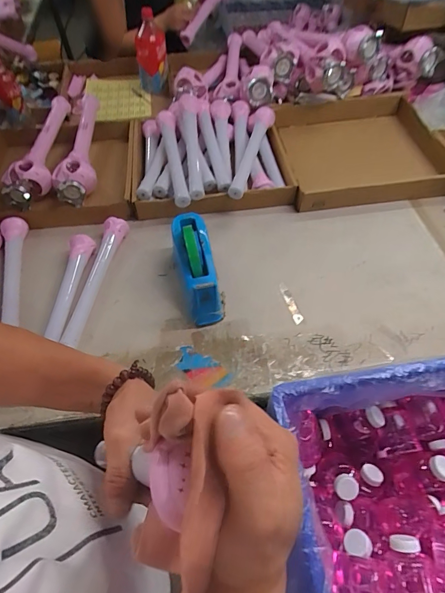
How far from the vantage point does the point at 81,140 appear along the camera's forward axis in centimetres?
91.0

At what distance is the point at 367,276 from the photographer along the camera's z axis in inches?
28.43

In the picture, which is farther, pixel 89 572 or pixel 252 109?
pixel 252 109

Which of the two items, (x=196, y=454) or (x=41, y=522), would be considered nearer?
(x=196, y=454)

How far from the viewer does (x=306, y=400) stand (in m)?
0.526

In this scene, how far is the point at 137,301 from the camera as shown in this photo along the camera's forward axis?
701mm

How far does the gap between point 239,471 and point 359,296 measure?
23.07 inches

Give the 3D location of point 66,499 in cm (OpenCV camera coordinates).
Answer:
(-12.0, 15.6, 27.7)

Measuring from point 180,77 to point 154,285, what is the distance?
0.706 metres

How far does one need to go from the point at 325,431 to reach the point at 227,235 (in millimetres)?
446

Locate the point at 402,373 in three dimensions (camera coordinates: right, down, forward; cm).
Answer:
(24.6, 10.4, 49.7)

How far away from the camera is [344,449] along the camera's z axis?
62.4cm

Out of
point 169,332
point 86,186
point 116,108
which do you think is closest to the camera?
point 169,332

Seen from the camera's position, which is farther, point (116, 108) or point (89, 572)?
point (116, 108)

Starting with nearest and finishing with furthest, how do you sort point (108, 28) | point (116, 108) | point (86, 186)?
point (86, 186)
point (116, 108)
point (108, 28)

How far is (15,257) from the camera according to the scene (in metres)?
0.752

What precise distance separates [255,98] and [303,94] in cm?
15.2

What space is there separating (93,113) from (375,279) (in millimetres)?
867

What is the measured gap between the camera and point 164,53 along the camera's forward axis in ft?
3.738

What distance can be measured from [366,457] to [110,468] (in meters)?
0.485

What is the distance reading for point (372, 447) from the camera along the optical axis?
1.995 ft

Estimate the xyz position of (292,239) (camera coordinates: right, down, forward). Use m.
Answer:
(0.158, -0.132, 0.808)

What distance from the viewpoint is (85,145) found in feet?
2.962
